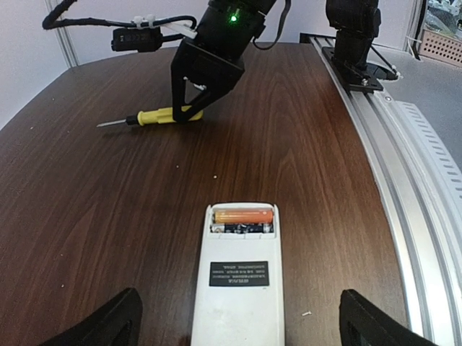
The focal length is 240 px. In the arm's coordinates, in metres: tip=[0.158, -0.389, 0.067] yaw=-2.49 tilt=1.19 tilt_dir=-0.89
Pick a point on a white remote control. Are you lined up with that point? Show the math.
White remote control: at (238, 288)
Where the gripper would land if it went straight down: (245, 322)
Error right in the picture ≈ -0.004 m
Error up in the picture ≈ 0.022 m
Picture right, in the arm's axes = (cos(yaw), sin(yaw)) = (cos(-2.49), sin(-2.49)) = (-0.795, -0.606)
Picture up, in the arm's axes = (-sin(yaw), cos(yaw)) = (0.606, -0.795)
Move = error right * picture right + error up * picture up = -0.004 * (-0.795, -0.606) + 0.022 * (0.606, -0.795) = (0.017, -0.015) m
New position = tip + move = (0.158, -0.389) + (0.017, -0.015) = (0.175, -0.404) m
Length of the move = sqrt(0.017^2 + (-0.015)^2) = 0.023 m
Lined up (within 0.02 m)? 0.023 >= 0.02, so no
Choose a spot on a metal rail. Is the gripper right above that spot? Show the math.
Metal rail: at (411, 180)
Where the gripper would land if it went straight down: (245, 322)
Error right in the picture ≈ 0.173 m
Error up in the picture ≈ 0.117 m
Picture right, in the arm's axes = (cos(yaw), sin(yaw)) = (cos(-2.49), sin(-2.49)) = (-0.795, -0.606)
Picture up, in the arm's axes = (-sin(yaw), cos(yaw)) = (0.606, -0.795)
Move = error right * picture right + error up * picture up = 0.173 * (-0.795, -0.606) + 0.117 * (0.606, -0.795) = (-0.067, -0.198) m
New position = tip + move = (0.158, -0.389) + (-0.067, -0.198) = (0.091, -0.587) m
Length of the move = sqrt((-0.067)^2 + (-0.198)^2) = 0.209 m
Lined up (within 0.02 m)? 0.209 >= 0.02, so no
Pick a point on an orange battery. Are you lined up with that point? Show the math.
Orange battery: at (242, 215)
Where the gripper would land if it went straight down: (245, 322)
Error right in the picture ≈ -0.001 m
Error up in the picture ≈ 0.078 m
Picture right, in the arm's axes = (cos(yaw), sin(yaw)) = (cos(-2.49), sin(-2.49)) = (-0.795, -0.606)
Picture up, in the arm's axes = (-sin(yaw), cos(yaw)) = (0.606, -0.795)
Move = error right * picture right + error up * picture up = -0.001 * (-0.795, -0.606) + 0.078 * (0.606, -0.795) = (0.048, -0.061) m
New position = tip + move = (0.158, -0.389) + (0.048, -0.061) = (0.206, -0.450) m
Length of the move = sqrt(0.048^2 + (-0.061)^2) = 0.078 m
Lined up (within 0.02 m)? 0.078 >= 0.02, so no
